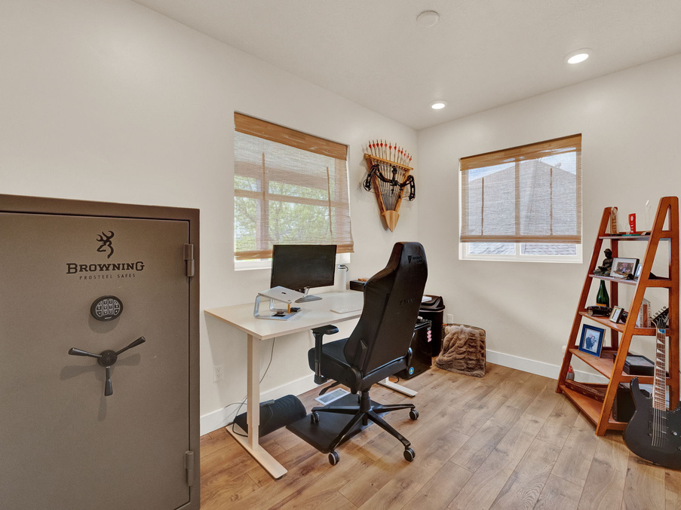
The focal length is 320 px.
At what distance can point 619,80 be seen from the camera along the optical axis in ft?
8.18

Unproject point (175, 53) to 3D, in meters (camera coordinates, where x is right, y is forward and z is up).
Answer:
(-1.04, 2.10, 1.28)

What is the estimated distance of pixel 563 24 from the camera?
1992 mm

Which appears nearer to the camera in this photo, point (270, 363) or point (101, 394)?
point (101, 394)

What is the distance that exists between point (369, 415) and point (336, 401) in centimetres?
54

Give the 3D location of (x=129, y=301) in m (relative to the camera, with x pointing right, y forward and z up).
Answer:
(-0.77, 1.22, -0.17)

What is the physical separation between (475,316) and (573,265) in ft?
3.46

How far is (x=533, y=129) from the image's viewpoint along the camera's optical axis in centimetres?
296

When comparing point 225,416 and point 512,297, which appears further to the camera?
point 512,297

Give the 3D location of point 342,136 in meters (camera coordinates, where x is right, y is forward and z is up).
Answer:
(0.02, 3.06, 1.13)

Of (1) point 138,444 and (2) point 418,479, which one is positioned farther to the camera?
(2) point 418,479

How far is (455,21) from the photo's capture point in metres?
2.00

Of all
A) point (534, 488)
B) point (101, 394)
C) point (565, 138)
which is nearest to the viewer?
point (101, 394)

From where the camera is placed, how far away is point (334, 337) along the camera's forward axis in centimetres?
307

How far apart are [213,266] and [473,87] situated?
267 cm

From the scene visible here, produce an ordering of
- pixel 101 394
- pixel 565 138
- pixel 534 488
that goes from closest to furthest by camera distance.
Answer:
pixel 101 394 < pixel 534 488 < pixel 565 138

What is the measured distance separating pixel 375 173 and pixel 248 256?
1.56 metres

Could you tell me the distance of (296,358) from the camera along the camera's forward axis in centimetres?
274

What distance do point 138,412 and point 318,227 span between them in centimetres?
193

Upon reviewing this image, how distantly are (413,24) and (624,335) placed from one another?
2.42 metres

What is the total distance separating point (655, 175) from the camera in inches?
92.0

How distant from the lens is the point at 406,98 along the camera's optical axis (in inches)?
121

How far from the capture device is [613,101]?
252 cm
